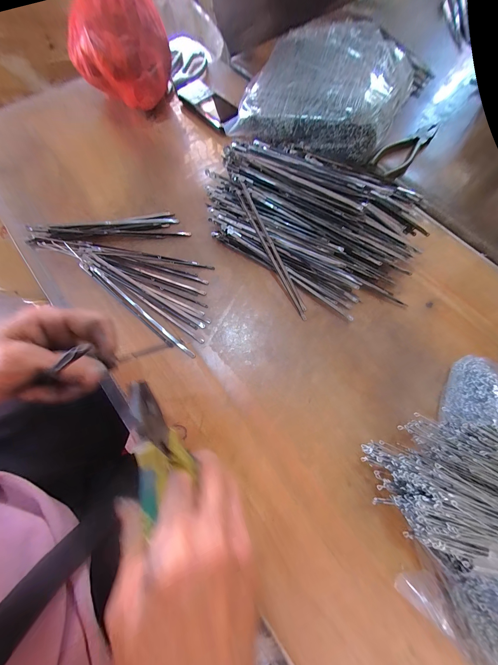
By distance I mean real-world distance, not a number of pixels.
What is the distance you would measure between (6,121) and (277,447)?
73.0 centimetres

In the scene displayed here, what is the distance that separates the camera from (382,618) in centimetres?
19.9

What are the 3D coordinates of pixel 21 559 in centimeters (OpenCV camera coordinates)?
(-20.3, 20.2, 21.1)

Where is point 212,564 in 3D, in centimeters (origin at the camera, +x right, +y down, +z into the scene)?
(-2.0, 12.6, 12.9)

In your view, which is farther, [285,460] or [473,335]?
[473,335]

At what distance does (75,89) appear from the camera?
0.46 meters

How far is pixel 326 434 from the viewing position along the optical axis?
0.813 ft

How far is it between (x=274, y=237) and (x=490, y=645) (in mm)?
373

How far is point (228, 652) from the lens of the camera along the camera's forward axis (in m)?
0.12

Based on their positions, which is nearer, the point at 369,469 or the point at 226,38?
the point at 369,469

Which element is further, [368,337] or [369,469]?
[368,337]

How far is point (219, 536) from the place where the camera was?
0.14 metres

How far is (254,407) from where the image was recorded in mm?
259

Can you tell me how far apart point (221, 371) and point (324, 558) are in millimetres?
194

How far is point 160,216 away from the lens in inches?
13.48

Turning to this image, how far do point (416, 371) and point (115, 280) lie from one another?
0.38m

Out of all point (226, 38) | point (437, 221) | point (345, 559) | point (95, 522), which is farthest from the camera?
point (226, 38)

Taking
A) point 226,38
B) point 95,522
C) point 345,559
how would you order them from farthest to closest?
point 226,38, point 95,522, point 345,559

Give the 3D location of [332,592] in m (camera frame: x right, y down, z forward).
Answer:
(0.073, 0.226, 0.206)

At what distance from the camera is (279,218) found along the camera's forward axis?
0.30 m

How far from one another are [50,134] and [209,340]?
694 mm

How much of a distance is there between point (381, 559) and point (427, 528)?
0.08 meters

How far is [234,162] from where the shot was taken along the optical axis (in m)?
0.31
